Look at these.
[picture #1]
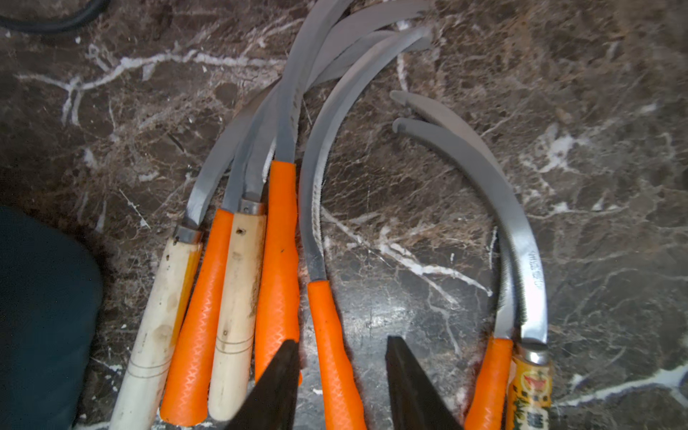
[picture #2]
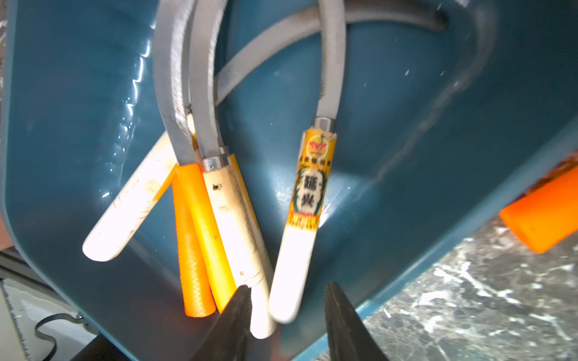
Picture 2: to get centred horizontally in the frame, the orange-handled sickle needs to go right.
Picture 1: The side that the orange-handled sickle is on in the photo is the right.
